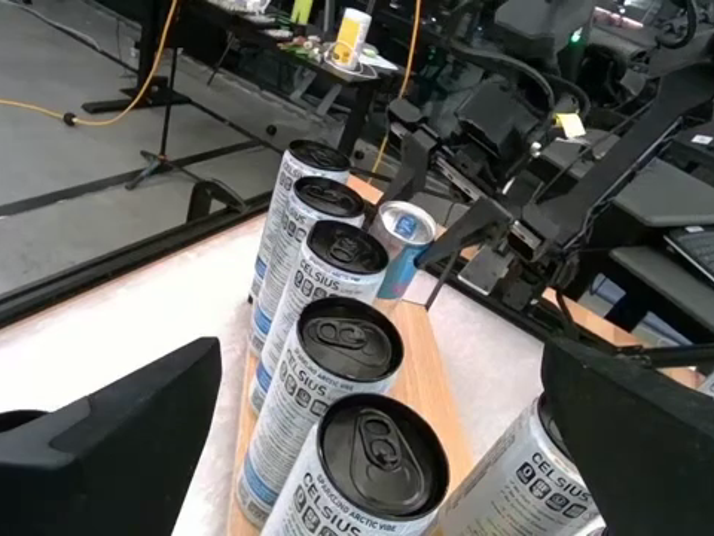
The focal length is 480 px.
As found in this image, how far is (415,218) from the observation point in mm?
416

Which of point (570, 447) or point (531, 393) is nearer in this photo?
point (570, 447)

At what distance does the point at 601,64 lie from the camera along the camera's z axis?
416 millimetres

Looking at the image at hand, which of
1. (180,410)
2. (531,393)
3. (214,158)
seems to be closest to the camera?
(180,410)

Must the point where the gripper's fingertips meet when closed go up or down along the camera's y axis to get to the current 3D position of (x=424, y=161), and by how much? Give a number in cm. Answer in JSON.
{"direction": "up", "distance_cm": 10.9}

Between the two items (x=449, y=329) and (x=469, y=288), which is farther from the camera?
(x=469, y=288)

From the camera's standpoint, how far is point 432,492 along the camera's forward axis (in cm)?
18.3

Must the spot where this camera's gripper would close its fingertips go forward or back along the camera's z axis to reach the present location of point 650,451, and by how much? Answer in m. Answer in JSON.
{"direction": "back", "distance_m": 0.033}

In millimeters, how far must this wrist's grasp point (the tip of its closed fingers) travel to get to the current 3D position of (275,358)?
231

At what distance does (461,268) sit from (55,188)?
1878mm

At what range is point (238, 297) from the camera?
21.10 inches

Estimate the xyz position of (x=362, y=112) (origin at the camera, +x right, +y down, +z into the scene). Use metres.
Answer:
(0.022, -0.732, 2.278)

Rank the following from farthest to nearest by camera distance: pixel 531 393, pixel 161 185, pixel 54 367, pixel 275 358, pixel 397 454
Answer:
pixel 161 185 → pixel 531 393 → pixel 54 367 → pixel 275 358 → pixel 397 454

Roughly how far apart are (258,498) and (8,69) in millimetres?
3261

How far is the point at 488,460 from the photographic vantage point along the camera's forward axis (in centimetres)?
26.1

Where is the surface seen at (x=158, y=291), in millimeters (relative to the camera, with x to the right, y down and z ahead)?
(-211, 24, 501)

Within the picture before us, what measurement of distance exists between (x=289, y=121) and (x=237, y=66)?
63.2 cm

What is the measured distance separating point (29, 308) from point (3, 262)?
4.639 feet

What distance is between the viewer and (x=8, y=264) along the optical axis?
5.015ft

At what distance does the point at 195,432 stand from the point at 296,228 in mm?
252

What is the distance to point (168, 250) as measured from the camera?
0.549m

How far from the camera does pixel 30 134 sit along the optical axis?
218.1 cm

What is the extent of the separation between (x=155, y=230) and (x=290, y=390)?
1893mm

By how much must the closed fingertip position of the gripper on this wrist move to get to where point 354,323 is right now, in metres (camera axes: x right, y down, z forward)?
(-0.006, 0.009, 0.139)

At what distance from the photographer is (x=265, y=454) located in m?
0.276

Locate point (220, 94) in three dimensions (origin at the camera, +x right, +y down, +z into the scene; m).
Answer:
(-0.974, -1.236, 3.393)
